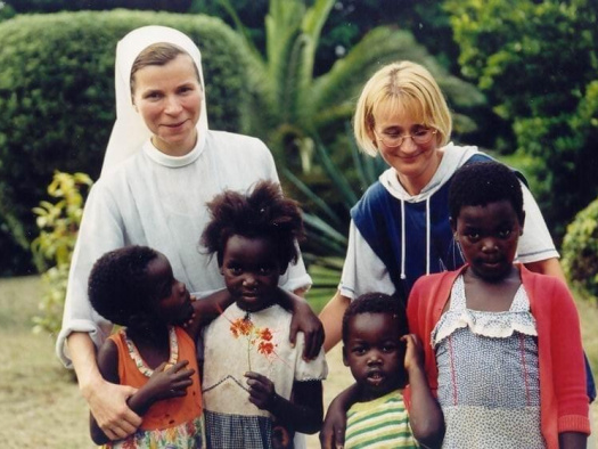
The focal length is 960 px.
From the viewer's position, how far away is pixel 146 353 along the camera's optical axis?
279cm

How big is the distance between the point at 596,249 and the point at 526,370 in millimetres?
3150

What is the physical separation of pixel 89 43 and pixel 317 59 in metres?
4.26

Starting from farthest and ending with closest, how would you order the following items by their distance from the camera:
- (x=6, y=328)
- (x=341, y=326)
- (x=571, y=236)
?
(x=6, y=328)
(x=571, y=236)
(x=341, y=326)

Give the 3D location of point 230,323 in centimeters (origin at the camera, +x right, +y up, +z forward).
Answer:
(-20, -29, 285)

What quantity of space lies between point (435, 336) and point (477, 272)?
22cm

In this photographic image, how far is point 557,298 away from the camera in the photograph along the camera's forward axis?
102 inches

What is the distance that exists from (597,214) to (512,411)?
3.17 metres

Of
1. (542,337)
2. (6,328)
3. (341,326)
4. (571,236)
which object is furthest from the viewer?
(6,328)

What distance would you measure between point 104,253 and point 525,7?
12.7 feet

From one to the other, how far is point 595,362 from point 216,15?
11.3 ft

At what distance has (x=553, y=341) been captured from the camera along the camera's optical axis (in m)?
2.58

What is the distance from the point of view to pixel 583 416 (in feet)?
8.37

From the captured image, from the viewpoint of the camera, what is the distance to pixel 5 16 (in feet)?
17.7

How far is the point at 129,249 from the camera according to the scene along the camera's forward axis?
2.77m

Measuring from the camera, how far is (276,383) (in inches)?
112

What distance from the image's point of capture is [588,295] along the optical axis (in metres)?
5.64

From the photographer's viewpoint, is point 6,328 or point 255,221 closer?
point 255,221

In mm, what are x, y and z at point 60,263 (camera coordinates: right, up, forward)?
(-1465, -242, 5905)

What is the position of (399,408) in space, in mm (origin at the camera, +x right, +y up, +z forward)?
(284, -521, 2703)

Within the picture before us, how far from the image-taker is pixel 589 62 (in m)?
5.63

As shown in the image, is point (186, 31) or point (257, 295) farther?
point (186, 31)

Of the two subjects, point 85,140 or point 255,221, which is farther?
point 85,140
